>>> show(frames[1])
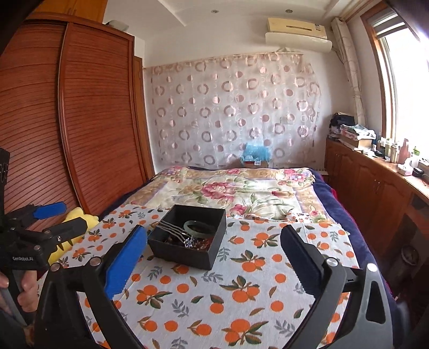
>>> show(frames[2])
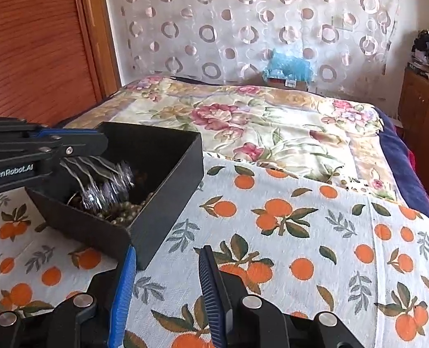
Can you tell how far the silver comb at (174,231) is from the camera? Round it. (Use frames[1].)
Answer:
1ft.
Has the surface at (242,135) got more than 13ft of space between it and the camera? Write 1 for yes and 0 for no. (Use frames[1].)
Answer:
0
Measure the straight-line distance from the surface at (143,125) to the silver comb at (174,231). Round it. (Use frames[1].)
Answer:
The distance is about 7ft.
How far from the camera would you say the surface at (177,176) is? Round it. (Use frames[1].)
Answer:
Close to 5ft.
